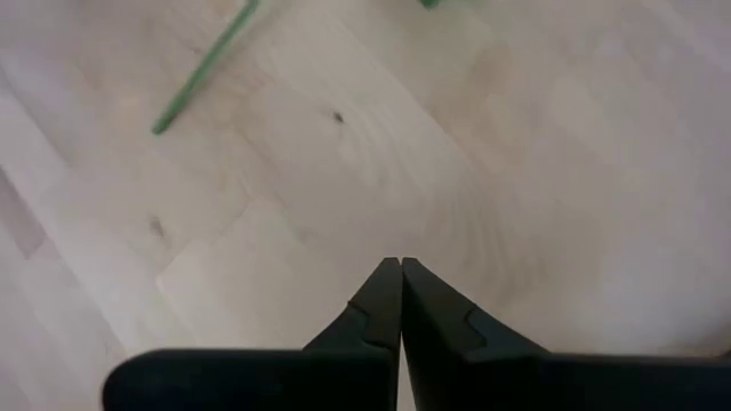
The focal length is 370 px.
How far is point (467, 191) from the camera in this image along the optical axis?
173 millimetres

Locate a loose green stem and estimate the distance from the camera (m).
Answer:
(206, 69), 0.208 m

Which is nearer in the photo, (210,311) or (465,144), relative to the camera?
(465,144)

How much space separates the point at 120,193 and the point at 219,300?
0.09 meters

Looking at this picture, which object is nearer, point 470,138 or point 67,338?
point 470,138

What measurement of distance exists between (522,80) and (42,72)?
295mm

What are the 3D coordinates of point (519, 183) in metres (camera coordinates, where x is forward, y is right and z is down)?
(0.167, 0.069, -0.011)

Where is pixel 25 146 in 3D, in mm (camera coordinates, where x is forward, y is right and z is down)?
(246, -230, -41)

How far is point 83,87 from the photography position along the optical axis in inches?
9.13

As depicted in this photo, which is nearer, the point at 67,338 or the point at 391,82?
the point at 391,82

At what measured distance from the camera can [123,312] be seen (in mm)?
229

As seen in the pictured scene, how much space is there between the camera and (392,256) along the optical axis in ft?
0.60

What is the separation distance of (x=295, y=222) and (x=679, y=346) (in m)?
0.18

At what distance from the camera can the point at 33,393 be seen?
0.25 meters

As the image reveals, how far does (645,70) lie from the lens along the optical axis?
6.03 inches

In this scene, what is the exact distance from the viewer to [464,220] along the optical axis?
17.4 centimetres

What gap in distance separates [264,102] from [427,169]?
9.6cm

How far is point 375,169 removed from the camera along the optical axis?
18.5 centimetres
